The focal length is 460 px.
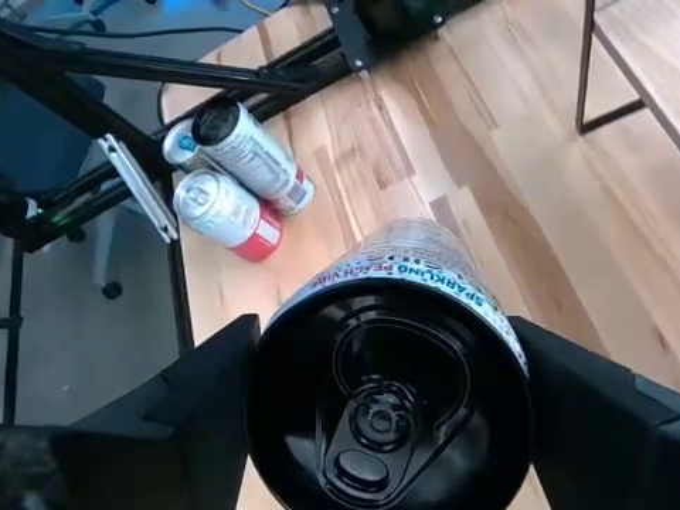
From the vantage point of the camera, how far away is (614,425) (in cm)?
6.6

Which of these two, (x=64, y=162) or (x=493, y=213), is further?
(x=64, y=162)

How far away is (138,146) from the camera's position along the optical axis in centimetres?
61.1

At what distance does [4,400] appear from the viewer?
1.968 metres

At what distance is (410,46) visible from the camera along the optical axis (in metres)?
0.570

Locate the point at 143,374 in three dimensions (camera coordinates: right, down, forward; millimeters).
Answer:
(-715, 437, 1683)

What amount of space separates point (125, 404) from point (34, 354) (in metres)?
2.340

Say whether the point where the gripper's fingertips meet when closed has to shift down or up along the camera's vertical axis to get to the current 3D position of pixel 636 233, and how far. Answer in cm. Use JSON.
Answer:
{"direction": "up", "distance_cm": 3.8}

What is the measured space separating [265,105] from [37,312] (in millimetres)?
1971

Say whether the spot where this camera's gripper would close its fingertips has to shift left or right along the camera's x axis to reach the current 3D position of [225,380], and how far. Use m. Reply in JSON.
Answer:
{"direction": "left", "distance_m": 0.031}

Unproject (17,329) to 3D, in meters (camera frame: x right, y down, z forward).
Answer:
(-1.461, 0.337, 2.089)

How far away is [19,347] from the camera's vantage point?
6.679 feet

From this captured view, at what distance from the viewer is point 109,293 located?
1859mm

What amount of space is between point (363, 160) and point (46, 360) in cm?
196.1

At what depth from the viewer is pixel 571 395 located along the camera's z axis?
0.248 ft

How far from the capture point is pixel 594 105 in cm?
45.0

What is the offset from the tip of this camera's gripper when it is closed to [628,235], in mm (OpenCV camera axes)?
(242, -35, 290)

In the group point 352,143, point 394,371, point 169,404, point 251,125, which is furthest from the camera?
point 352,143

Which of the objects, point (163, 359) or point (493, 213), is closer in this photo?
point (493, 213)

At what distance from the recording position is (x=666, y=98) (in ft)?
0.926

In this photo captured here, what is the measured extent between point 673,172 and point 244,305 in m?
0.451

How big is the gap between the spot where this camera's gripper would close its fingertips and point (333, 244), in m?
0.411

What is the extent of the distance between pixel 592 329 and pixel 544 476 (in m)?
0.352

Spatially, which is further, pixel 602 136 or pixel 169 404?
pixel 602 136

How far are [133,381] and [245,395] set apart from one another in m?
1.819

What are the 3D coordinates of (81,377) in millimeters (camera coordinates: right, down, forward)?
(-1018, 483, 1814)

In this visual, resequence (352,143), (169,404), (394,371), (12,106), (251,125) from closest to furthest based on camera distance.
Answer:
(169,404) < (394,371) < (251,125) < (352,143) < (12,106)
